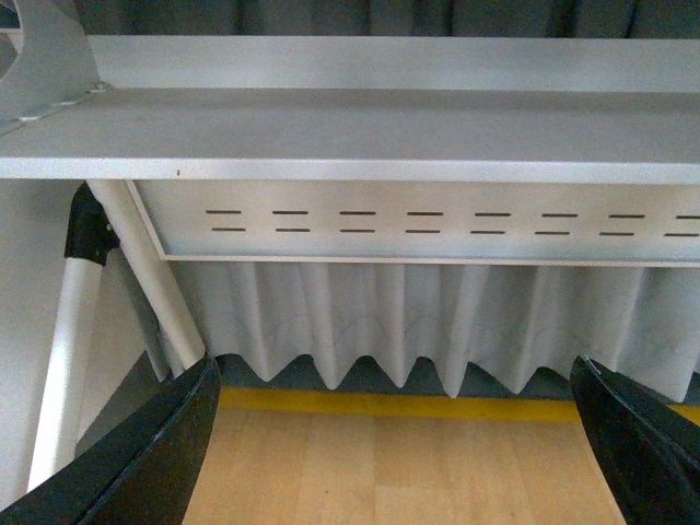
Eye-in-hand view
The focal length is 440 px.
Input: Is it the spot at x=604, y=341 or the spot at x=573, y=27 that's closer to the camera?
[a] the spot at x=604, y=341
[b] the spot at x=573, y=27
Output: b
Input: Is it the spot at x=247, y=123 or the spot at x=410, y=502 that's closer to the camera?
[a] the spot at x=247, y=123
[b] the spot at x=410, y=502
Output: a
Input: Is it the spot at x=522, y=490 or the spot at x=388, y=406 that's closer to the camera?
[a] the spot at x=522, y=490
[b] the spot at x=388, y=406
Output: a
Input: Where along the depth axis is the spot at x=102, y=272, counting from the camera?
[a] 26.9 cm
[b] 57.7 cm
[c] 39.4 cm
Output: b
Input: how far is it the spot at x=604, y=341 to the spot at x=102, y=272
[a] 73.7 cm
[b] 210.6 cm
[c] 124.6 cm
[d] 43.6 cm
Output: a
